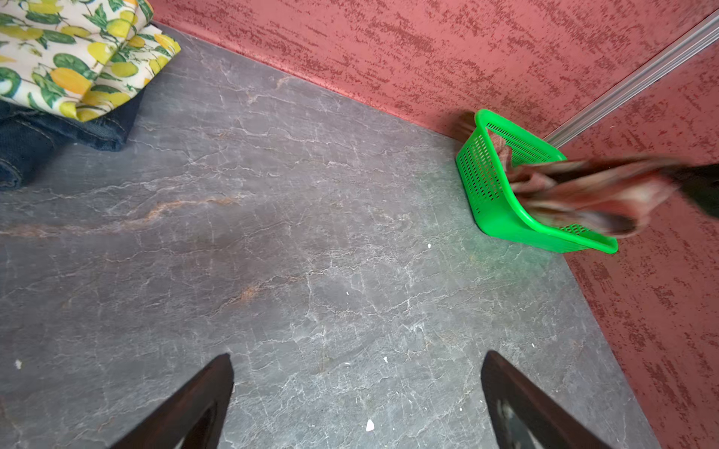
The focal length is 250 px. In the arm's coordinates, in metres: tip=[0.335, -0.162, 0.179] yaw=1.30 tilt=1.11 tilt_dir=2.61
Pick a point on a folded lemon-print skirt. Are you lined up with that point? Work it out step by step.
Folded lemon-print skirt: pixel (66, 58)
Spot straight below the gripper: (262, 387)
Error right in the picture ≈ -0.197 m
Error up in the picture ≈ 0.193 m
Picture right, in the arm's axes = (cos(yaw), sin(yaw)) = (cos(1.30), sin(1.30)) = (0.267, 0.964)
Picture up, in the arm's axes = (-sin(yaw), cos(yaw)) = (-0.964, 0.267)
Move = error right · picture right + error up · picture up = -0.197 · (0.267, 0.964) + 0.193 · (-0.964, 0.267) = (-0.239, -0.138) m
New position = tip + move = (0.335, -0.162) + (-0.239, -0.138) = (0.096, -0.300) m
Length of the move = √((-0.239)² + (-0.138)²) = 0.276 m
Lined up (within 0.02 m)? 0.276 ≥ 0.02, so no
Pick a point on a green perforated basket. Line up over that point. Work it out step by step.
Green perforated basket: pixel (488, 195)
Spot straight below the gripper: (262, 387)
Error right in the picture ≈ 0.331 m
Error up in the picture ≈ 0.280 m
Picture right, in the arm's axes = (cos(yaw), sin(yaw)) = (cos(1.30), sin(1.30)) = (0.267, 0.964)
Picture up, in the arm's axes = (-sin(yaw), cos(yaw)) = (-0.964, 0.267)
Move = error right · picture right + error up · picture up = 0.331 · (0.267, 0.964) + 0.280 · (-0.964, 0.267) = (-0.182, 0.394) m
New position = tip + move = (0.335, -0.162) + (-0.182, 0.394) = (0.153, 0.232) m
Length of the move = √((-0.182)² + 0.394²) = 0.434 m
Lined up before moving (within 0.02 m)? 0.434 ≥ 0.02, so no
